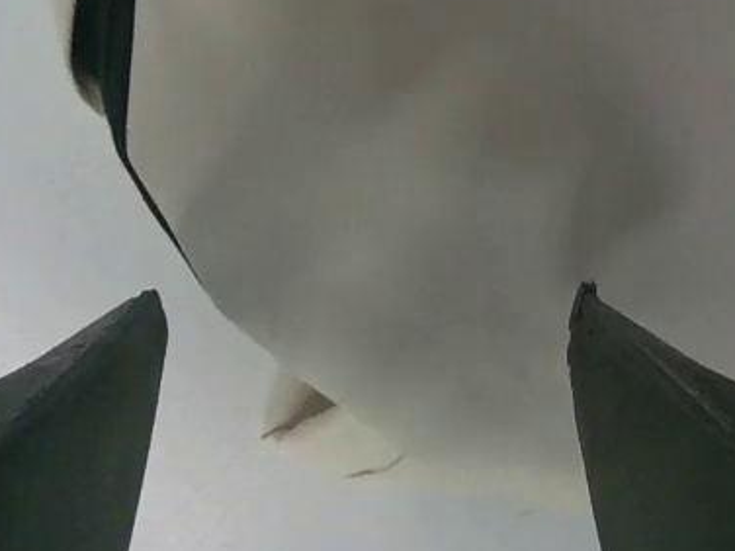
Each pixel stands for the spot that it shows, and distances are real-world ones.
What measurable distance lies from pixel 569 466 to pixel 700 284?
0.176 ft

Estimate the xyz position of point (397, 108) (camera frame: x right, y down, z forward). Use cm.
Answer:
(0.6, -3.5, 17.2)

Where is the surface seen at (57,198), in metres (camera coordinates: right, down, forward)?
(-0.073, -0.018, 0.199)

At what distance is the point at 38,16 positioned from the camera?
18.9cm

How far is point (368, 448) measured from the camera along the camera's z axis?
0.233 meters

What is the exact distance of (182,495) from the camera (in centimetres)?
22.3

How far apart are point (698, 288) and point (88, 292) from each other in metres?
0.143

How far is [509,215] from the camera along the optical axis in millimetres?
180

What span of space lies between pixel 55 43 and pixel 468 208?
0.102m

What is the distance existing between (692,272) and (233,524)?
0.437ft

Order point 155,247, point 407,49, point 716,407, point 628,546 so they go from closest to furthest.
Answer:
point 716,407 → point 628,546 → point 407,49 → point 155,247

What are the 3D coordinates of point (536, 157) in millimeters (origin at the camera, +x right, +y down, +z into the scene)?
(36, -25, 177)

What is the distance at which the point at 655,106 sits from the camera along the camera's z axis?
175 mm

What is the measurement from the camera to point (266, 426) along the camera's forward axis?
0.737 ft

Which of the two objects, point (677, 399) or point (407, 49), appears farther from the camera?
point (407, 49)

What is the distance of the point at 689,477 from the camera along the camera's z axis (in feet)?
0.314

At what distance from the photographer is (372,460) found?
0.234 m

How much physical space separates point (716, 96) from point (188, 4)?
4.38 inches

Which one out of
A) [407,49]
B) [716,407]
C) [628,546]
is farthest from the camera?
[407,49]

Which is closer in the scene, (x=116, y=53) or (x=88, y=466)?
(x=88, y=466)

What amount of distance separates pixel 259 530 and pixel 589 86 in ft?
0.469

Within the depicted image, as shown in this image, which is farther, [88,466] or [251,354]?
[251,354]

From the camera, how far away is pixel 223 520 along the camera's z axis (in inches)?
8.94
